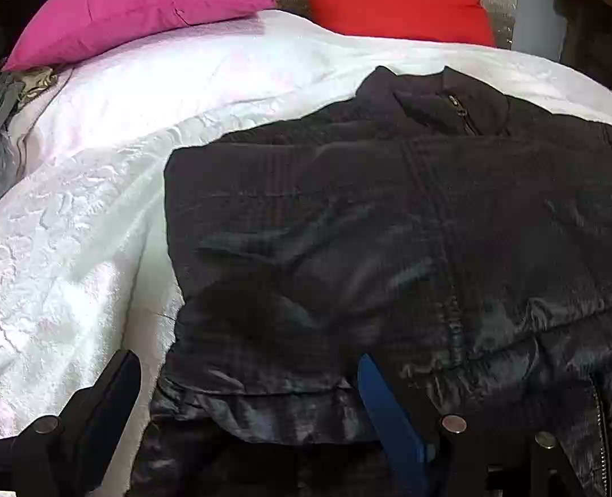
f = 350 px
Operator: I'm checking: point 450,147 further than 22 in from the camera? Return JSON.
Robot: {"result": false}
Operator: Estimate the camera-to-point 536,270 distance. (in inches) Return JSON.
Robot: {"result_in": 5.9}
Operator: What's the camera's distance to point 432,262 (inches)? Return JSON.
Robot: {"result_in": 6.2}
